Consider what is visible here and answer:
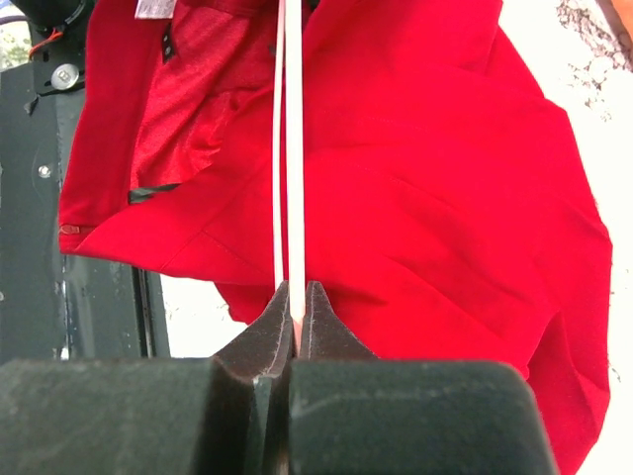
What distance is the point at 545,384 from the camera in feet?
0.775

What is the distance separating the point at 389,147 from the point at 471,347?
0.445 feet

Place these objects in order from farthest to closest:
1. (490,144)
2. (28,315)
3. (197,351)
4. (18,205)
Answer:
(18,205), (28,315), (197,351), (490,144)

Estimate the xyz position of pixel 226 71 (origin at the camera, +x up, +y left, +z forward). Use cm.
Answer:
(12.7, 7.0, 29.2)

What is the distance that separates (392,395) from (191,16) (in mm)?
296

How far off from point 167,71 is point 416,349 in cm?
24.9

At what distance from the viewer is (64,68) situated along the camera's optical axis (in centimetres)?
38.8

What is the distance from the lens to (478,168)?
0.253m

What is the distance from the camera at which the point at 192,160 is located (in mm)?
295

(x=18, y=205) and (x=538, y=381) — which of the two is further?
(x=18, y=205)

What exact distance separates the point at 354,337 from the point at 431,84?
0.230 metres

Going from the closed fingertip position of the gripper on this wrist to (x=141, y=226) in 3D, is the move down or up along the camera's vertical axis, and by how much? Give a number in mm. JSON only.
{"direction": "up", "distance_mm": 28}

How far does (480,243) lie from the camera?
0.793 ft

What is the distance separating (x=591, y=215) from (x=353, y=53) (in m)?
0.196

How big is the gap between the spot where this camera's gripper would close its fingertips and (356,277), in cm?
8.9

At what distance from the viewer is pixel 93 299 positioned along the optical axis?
0.326 metres

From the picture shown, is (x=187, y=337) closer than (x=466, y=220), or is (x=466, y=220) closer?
(x=466, y=220)

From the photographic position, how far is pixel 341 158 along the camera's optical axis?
0.850 ft

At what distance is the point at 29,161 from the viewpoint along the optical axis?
14.59 inches

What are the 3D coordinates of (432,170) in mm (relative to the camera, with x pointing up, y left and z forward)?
(45, -74, 253)

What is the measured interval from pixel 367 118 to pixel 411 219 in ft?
0.251

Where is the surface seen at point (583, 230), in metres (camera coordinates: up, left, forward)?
(0.006, -0.174, 0.253)

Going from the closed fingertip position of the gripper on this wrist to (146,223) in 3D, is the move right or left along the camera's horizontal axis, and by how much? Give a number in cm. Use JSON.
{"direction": "left", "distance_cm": 9.5}

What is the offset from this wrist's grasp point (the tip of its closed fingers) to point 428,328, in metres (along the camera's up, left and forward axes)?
(-0.033, -0.072, 0.083)

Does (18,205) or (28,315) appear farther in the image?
(18,205)

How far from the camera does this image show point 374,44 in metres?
0.271

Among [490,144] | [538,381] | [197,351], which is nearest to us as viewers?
[538,381]
